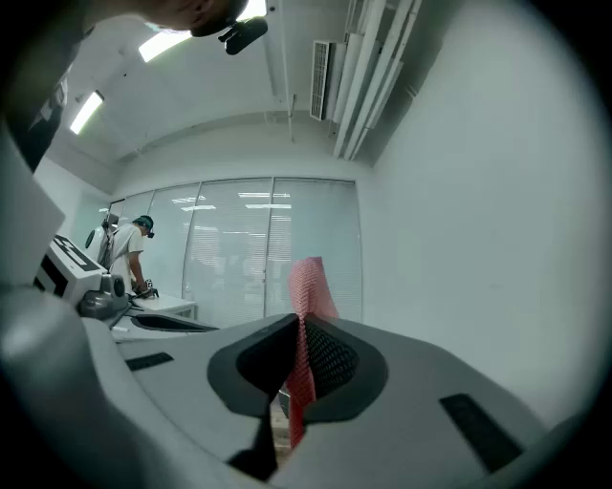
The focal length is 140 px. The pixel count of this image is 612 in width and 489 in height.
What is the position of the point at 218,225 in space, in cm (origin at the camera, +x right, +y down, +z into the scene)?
(-107.3, -20.7, 160.1)

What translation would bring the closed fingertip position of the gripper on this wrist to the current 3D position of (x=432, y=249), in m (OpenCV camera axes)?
(0.936, -0.002, 0.758)

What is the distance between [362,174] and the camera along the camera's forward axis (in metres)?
1.783

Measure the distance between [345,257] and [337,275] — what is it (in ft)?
0.742

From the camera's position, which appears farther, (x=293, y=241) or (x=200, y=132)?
(x=200, y=132)

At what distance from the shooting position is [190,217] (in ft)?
5.281

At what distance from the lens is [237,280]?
1483 millimetres

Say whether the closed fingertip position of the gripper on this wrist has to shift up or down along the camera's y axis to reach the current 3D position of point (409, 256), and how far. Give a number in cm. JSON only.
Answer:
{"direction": "down", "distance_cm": 6.8}

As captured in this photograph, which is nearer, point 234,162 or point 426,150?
point 426,150

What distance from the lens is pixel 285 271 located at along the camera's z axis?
1.533 m

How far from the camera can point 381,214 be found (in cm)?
163.2

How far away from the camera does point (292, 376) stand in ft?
0.289

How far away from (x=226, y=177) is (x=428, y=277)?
8.052ft

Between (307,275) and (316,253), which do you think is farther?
(316,253)

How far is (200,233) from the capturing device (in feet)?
5.159

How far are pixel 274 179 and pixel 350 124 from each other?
1138 mm

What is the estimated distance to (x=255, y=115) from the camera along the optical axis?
6.298ft

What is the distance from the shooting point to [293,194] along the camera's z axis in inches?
67.57

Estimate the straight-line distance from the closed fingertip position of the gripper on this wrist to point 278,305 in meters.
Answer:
1.513

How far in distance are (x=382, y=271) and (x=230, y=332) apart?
1739 millimetres

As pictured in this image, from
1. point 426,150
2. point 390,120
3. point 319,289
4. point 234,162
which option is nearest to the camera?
point 319,289

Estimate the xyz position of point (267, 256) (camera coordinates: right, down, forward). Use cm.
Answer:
(-43.1, 15.1, 155.4)

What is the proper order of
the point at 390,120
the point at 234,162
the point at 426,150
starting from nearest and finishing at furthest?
the point at 426,150
the point at 390,120
the point at 234,162

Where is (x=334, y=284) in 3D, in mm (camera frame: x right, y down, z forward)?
(303, 452, 1523)

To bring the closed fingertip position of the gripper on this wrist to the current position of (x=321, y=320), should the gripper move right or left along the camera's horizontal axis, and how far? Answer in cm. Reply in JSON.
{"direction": "right", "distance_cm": 1.8}

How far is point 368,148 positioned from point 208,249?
104.60 inches

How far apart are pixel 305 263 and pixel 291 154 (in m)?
2.094
